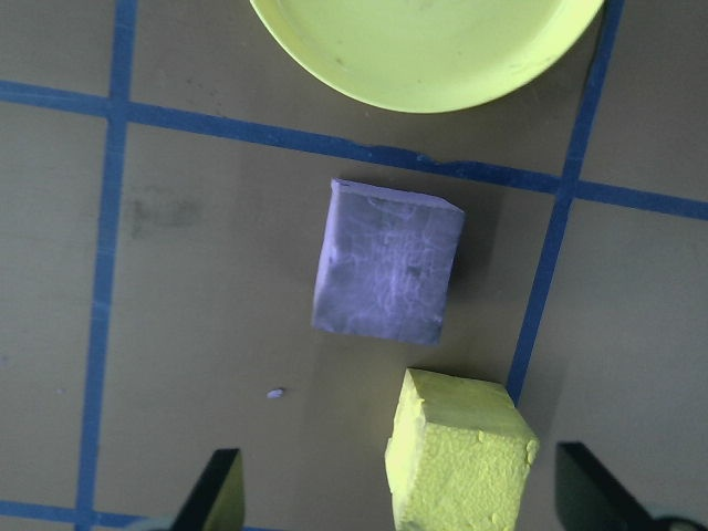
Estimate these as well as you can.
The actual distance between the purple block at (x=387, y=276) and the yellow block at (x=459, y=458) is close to 93 mm.
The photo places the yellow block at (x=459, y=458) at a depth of 237 mm.
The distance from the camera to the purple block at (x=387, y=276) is 219 mm.
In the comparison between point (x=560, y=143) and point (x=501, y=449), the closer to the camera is point (x=501, y=449).
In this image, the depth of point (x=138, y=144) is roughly 260 mm.
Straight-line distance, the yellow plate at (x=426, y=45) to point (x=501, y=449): 198 mm.
